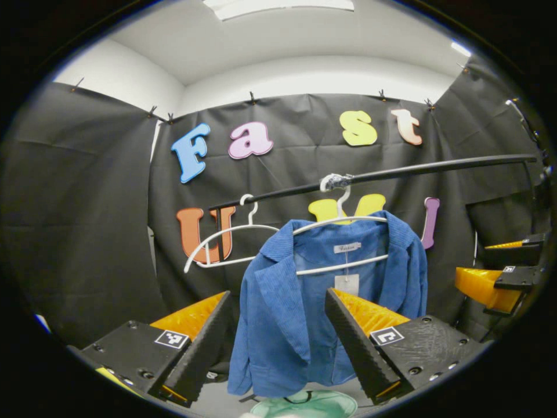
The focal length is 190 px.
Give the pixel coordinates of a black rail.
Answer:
(401, 171)

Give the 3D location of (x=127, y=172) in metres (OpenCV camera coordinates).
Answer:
(-0.750, -0.207, 0.679)

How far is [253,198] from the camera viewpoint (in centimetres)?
44.9

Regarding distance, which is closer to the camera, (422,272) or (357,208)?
(422,272)

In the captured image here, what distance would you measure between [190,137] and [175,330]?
1.029 m

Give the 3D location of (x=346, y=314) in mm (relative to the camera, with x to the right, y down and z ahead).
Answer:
(46, 80, 100)

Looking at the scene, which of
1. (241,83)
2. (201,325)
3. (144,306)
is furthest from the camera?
(241,83)

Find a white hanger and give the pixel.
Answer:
(340, 222)

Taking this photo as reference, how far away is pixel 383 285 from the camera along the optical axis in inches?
11.76

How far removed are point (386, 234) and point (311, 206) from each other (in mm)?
402

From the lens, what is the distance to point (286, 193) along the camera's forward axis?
0.395 meters

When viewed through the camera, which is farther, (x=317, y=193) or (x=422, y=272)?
(x=317, y=193)

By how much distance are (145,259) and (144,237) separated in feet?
0.407

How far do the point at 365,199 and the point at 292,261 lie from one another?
523mm

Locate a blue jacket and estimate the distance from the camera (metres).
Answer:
[279, 325], 0.233 metres

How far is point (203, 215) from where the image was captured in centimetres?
79.3

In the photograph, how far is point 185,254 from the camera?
2.542 feet

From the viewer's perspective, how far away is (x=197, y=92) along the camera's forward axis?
4.261 feet

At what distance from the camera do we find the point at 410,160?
0.657m

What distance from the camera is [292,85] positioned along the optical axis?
1.064 metres
